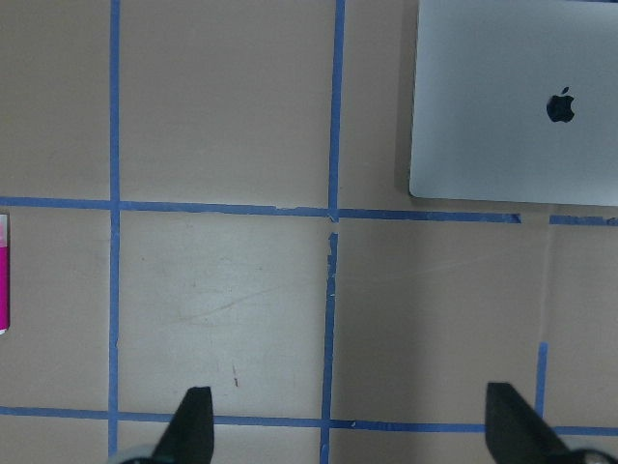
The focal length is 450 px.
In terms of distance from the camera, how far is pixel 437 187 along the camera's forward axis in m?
0.47

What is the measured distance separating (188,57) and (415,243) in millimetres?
305

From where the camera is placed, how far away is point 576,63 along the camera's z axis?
45.7cm

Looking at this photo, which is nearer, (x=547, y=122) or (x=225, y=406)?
(x=547, y=122)

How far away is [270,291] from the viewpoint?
0.49m

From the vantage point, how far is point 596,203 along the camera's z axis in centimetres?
48.1

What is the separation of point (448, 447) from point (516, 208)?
0.914 feet

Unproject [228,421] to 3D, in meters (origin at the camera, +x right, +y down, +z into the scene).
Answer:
(-0.099, 0.213, 0.504)

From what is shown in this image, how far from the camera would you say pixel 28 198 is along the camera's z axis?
0.48 meters

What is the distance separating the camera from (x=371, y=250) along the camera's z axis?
487 mm

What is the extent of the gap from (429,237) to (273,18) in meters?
0.28

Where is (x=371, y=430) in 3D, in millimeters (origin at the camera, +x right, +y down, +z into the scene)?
(61, 225, 509)

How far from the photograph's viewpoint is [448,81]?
1.508ft

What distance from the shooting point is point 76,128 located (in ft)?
1.55

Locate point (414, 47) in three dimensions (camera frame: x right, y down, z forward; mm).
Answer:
(99, -186, 458)

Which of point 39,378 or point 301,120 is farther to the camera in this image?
point 39,378

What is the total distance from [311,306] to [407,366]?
0.418 ft

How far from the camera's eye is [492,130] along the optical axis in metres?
0.47

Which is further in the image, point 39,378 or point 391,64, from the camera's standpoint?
point 39,378

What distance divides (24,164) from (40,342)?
196mm
